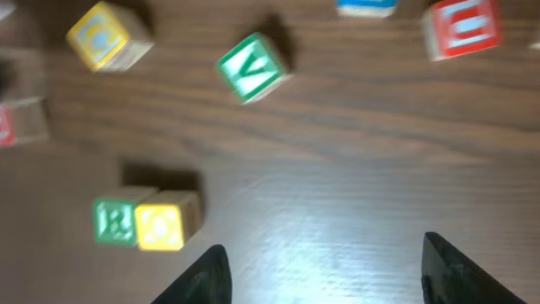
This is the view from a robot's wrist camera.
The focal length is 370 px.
<question>If the green block at <251, 68> slid steadily leftward across the picture while the yellow block at <98, 37> stayed put, would their side-to-side gap shrink at first?</question>
<answer>Yes.</answer>
<question>Would a robot that believes the cube at <460, 22> is further right than the yellow block at <98, 37> in this view be mistaken?</question>
<answer>No.</answer>
<question>To tow the cube at <460, 22> closer to the centre of the photo, which side of it should the rope be tied to, right or left?</question>
<answer>Left.</answer>
